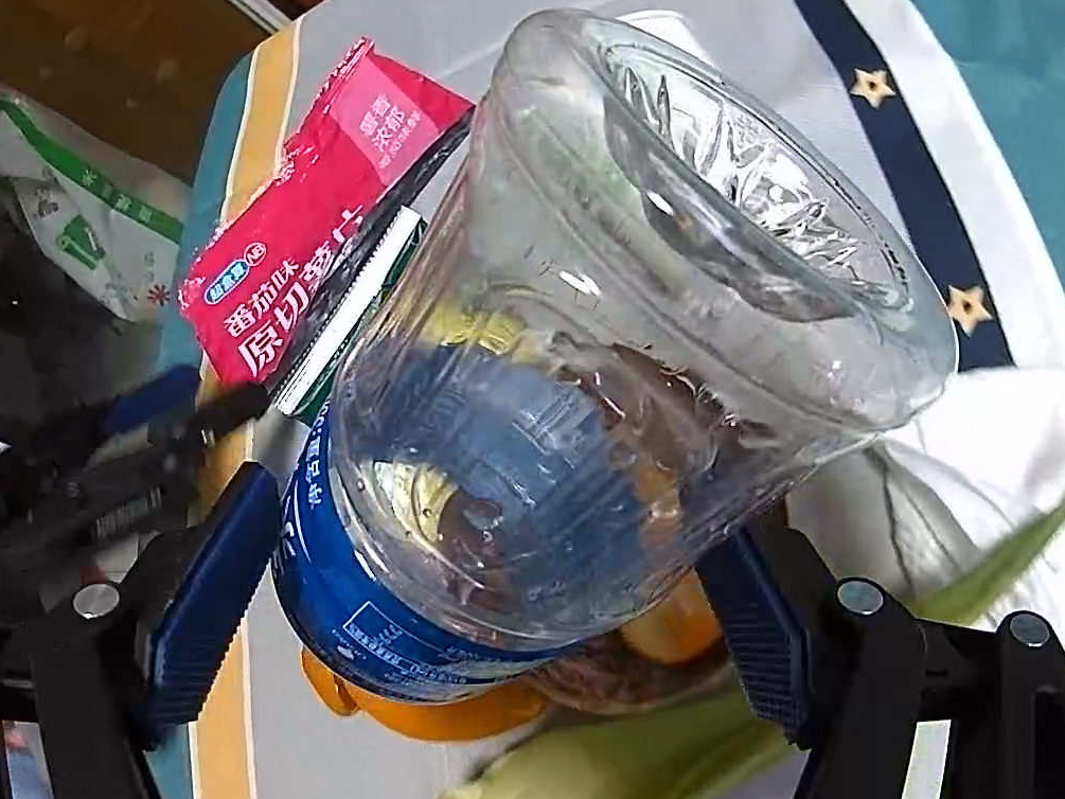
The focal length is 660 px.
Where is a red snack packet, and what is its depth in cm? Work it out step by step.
Position in the image: (248, 289)
Endpoints: (204, 352), (414, 70)
Size in the image = √((414 − 204)² + (352 − 70)²) = 352 px
Actual size ≈ 19.5 cm
Distance from the camera = focal length × actual size / size in the image = 660 × 19.5 / 352 = 36.6 cm
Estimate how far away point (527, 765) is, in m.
0.17
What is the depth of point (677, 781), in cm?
14.8
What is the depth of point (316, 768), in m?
0.23
